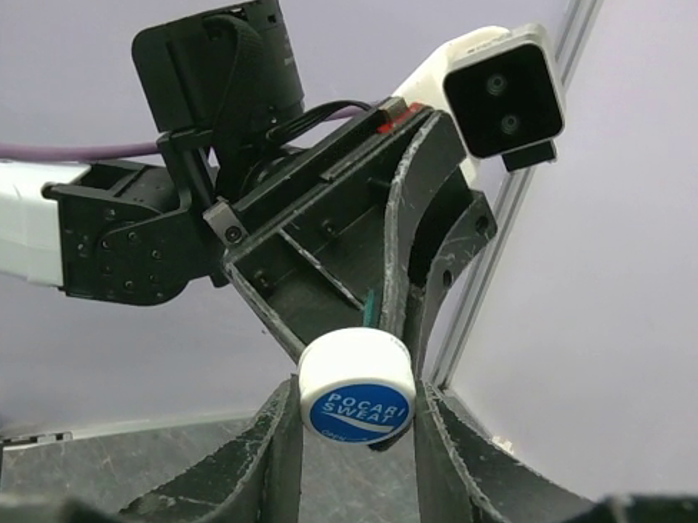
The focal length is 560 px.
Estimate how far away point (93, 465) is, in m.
0.699
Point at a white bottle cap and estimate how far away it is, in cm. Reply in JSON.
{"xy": [356, 379], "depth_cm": 12.8}
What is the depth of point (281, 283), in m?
0.197
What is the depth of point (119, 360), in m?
0.776
